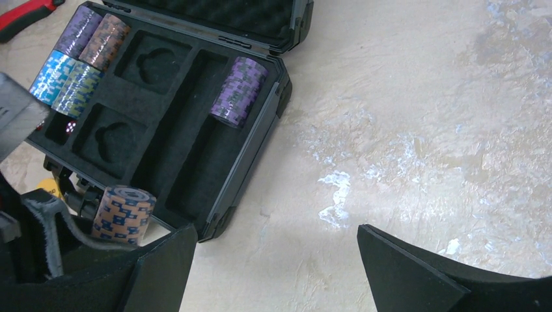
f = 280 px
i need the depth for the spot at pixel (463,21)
30.9 cm
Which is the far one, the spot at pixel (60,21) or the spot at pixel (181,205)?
the spot at pixel (60,21)
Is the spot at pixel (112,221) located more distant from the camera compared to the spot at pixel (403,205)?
no
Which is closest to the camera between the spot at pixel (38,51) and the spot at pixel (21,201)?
the spot at pixel (21,201)
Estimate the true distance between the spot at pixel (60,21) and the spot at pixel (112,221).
45.7 cm
